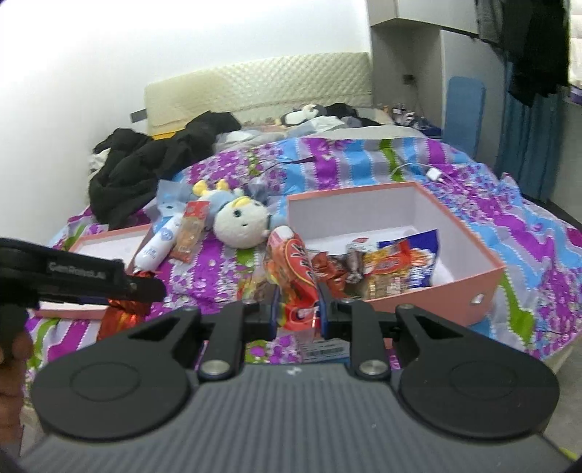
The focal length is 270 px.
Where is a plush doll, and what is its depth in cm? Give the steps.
Location: (241, 222)
Endpoints: (217, 237), (245, 195)
Apparent size = sqrt((245 - 217)**2 + (237 - 195)**2) = 50 px
Physical size ~ 11.8 cm
Depth = focal length * physical size / apparent size = 270 * 11.8 / 50 = 63.7 cm
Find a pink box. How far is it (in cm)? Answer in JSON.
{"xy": [328, 219], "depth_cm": 63.1}
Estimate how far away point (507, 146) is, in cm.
182.2
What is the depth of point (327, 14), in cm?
170.1
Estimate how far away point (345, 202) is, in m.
0.614
